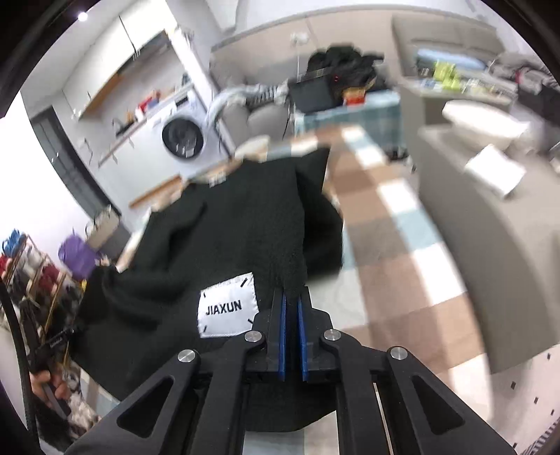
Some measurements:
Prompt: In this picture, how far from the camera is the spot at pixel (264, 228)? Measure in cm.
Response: Approximately 20.8cm.

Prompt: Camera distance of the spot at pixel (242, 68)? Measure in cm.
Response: Approximately 182.1cm.

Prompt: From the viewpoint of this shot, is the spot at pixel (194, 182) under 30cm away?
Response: No.

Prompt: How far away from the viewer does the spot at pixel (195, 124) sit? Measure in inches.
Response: Approximately 67.6in.

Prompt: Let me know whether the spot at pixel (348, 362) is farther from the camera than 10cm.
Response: No.

